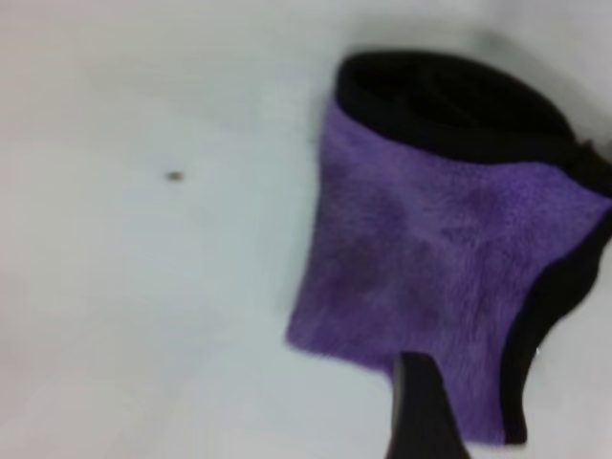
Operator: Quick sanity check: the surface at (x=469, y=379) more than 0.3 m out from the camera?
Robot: No.
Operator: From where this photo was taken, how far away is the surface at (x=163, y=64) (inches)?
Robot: Roughly 7.7 in from the viewpoint.
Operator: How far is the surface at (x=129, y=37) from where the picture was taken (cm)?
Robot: Maybe 19.2 cm.
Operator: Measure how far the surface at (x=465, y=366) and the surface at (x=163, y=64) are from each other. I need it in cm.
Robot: Around 16.0 cm.
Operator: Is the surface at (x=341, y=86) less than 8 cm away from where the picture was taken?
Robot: No.
